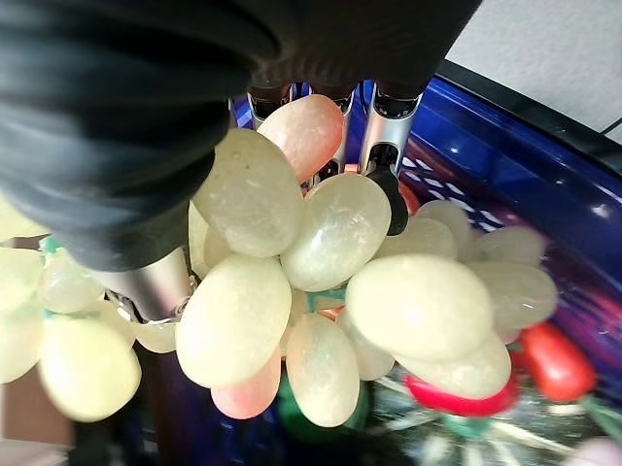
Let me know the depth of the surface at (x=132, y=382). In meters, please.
Maybe 0.10 m.
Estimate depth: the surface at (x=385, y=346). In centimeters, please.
It's 8 cm away.
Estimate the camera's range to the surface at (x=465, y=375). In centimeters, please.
Around 8 cm.
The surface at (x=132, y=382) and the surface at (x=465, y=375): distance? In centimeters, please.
It comes to 10 cm.
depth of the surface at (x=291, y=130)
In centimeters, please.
The camera is 11 cm from the surface at (x=291, y=130).
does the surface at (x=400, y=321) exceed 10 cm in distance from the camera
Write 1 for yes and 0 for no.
0
